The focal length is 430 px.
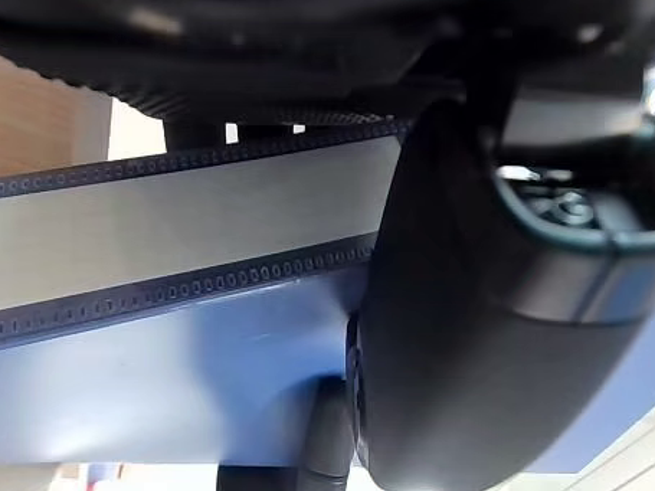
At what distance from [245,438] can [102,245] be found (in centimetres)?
8.0

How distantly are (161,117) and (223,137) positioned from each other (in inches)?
0.98

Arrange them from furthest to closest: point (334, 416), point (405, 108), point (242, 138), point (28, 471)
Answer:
1. point (28, 471)
2. point (334, 416)
3. point (242, 138)
4. point (405, 108)

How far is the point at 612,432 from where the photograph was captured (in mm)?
177

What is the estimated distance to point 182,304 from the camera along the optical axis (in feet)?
0.28

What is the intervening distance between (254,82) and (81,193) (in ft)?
0.21

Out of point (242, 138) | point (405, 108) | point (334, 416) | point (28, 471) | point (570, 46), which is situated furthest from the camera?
point (28, 471)

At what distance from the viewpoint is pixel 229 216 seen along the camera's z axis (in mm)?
93

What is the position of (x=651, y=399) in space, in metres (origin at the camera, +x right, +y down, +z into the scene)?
(0.114, 0.054, 0.161)

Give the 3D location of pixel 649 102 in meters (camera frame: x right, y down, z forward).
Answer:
(0.052, -0.023, 0.072)

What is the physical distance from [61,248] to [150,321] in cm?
2.7

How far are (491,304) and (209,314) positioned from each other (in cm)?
5.9

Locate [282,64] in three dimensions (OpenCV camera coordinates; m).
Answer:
(-0.005, -0.022, 0.050)

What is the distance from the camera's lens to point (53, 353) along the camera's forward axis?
0.09 metres

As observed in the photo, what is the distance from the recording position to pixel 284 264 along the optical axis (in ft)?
0.29

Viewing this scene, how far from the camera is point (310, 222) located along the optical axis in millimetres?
93

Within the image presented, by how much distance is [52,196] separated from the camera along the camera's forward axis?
3.74 inches

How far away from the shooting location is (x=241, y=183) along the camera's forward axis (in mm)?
97

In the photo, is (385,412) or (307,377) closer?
(385,412)

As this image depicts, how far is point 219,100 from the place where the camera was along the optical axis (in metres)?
0.06

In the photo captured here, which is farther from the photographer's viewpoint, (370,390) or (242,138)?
(242,138)

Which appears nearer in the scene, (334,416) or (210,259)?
(210,259)

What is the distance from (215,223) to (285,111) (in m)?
0.03
